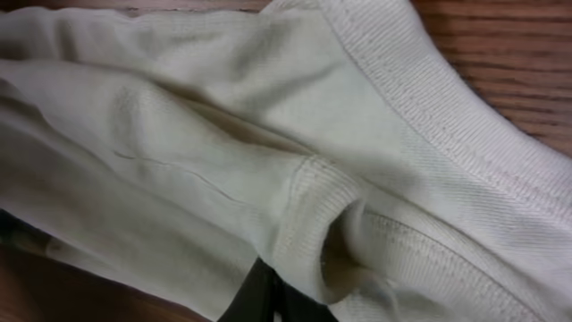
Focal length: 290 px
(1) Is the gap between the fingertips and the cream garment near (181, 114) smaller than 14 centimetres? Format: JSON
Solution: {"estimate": true}
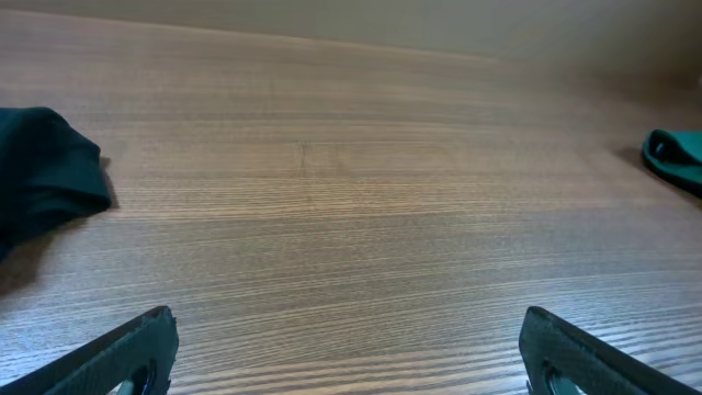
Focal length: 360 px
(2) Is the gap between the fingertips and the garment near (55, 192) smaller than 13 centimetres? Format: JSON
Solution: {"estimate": false}
